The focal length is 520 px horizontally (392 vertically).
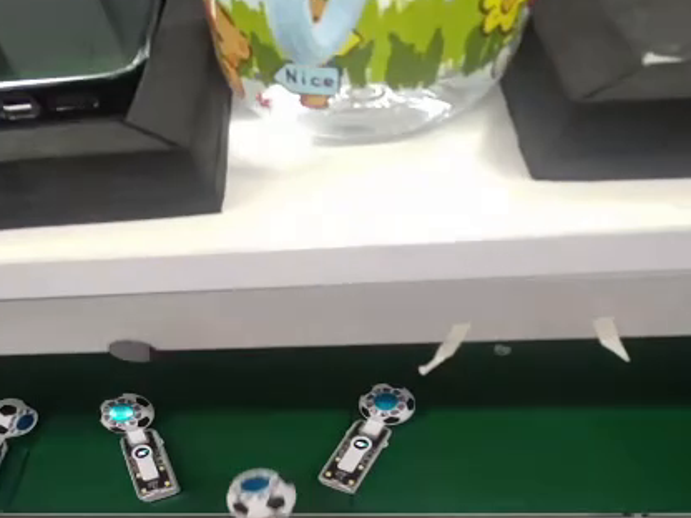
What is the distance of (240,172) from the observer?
16.4 cm

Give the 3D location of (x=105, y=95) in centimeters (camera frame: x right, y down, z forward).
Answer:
(-6.9, -5.8, 16.8)

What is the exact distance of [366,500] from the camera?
1.795 feet

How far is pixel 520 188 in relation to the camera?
15.4 centimetres

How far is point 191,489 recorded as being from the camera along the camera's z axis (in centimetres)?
58.3

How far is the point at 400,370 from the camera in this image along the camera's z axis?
628mm

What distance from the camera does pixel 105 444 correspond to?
59.7 cm

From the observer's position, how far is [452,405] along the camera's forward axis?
60.6cm

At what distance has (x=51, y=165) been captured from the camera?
130mm

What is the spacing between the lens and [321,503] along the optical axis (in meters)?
0.584
